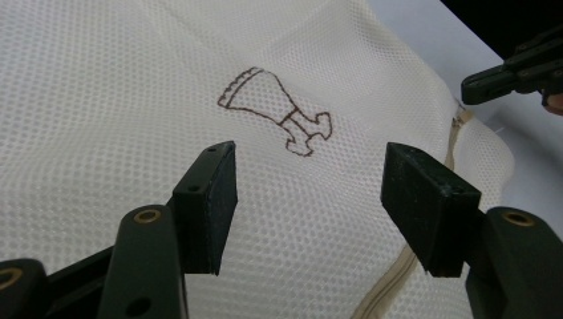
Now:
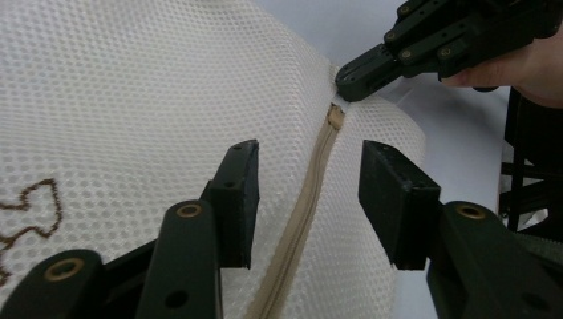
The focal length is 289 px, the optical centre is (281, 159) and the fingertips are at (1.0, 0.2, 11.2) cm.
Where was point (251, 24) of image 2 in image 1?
[406, 61]
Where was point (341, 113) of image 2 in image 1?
[458, 126]
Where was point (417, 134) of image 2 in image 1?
[508, 160]
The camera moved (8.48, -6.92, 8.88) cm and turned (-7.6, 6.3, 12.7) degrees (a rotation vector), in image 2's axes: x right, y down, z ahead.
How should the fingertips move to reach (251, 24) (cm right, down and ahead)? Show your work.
Same point in image 1: (406, 61)
Lens distortion: small
Corrected for the turn = (406, 61) rotated by (7.6, -6.3, -12.7) degrees = (347, -2)
Shift in x = 347 − 251 = 96 px
Pixels from centre = 347 − 281 = 66 px
Depth = (focal length × move right − pixels from centre × move ahead) / shift = (289 × 8.48 − 66 × 8.88) / 96 = (2450.72 − 586.08) / 96 = 1864.64 / 96 = 19.4 cm
Right of the camera = (x − centre x) × depth / focal length = (251 − 281) × 19.4 / 289 = -2.0 cm
Down from the camera = (y − centre y) × depth / focal length = (24 − 159) × 19.4 / 289 = -9.1 cm
Offset = (right, down, depth) − fingertips = (-2.0, -9.1, 19.4) − (1.0, 0.2, 11.2) = (-3.0, -9.3, 8.2) cm
Would the fingertips close on that exact spot? no
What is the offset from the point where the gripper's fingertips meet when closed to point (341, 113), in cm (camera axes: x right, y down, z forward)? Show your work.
Same point in image 1: (458, 126)
Lens distortion: small
Corrected for the turn = (458, 126) rotated by (7.6, -6.3, -12.7) degrees = (407, 55)
Shift in x = 407 − 341 = 66 px
Pixels from centre = 407 − 281 = 126 px
Depth = (focal length × move right − pixels from centre × move ahead) / shift = (289 × 8.48 − 126 × 8.88) / 66 = (2450.72 − 1118.88) / 66 = 1331.84 / 66 = 20.2 cm
Right of the camera = (x − centre x) × depth / focal length = (341 − 281) × 20.2 / 289 = 4.2 cm
Down from the camera = (y − centre y) × depth / focal length = (113 − 159) × 20.2 / 289 = -3.2 cm
Offset = (right, down, depth) − fingertips = (4.2, -3.2, 20.2) − (1.0, 0.2, 11.2) = (3.2, -3.4, 9.0) cm
Would the fingertips close on that exact spot? no
